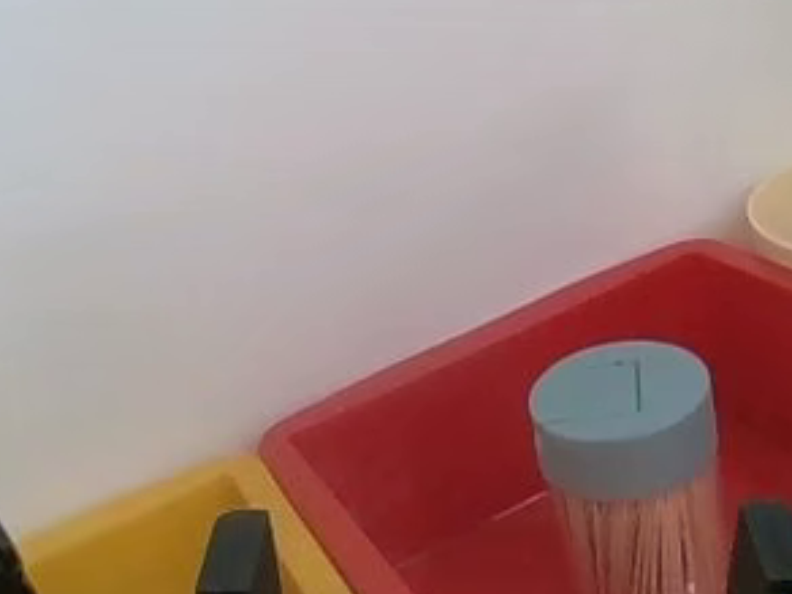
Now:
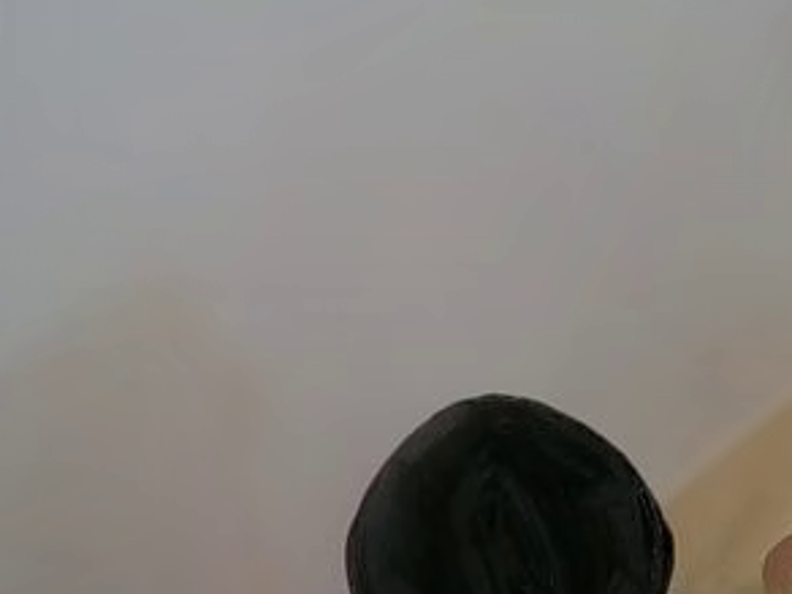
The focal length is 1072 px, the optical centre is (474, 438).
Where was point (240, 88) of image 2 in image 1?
out of view
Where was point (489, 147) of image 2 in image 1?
out of view
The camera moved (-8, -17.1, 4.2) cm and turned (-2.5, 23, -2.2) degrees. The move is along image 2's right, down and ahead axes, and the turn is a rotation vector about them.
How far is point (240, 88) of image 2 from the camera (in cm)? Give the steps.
In image 1: out of view, so can't triangulate
Estimated depth ≈ 21.5 cm
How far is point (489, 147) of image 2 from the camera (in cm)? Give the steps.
In image 1: out of view, so can't triangulate
Estimated depth ≈ 27.7 cm
